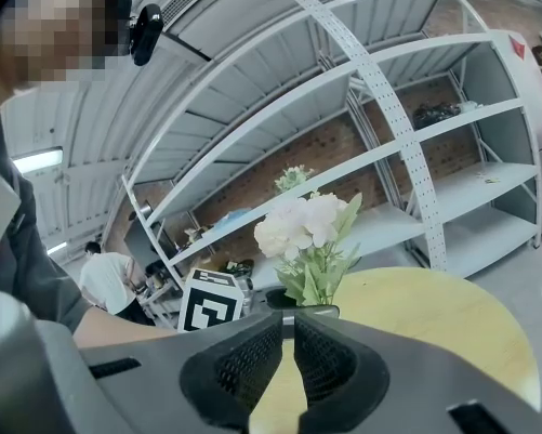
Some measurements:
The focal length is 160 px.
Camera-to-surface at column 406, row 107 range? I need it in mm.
956
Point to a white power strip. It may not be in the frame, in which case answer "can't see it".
can't see it
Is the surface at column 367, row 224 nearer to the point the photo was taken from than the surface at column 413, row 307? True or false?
false
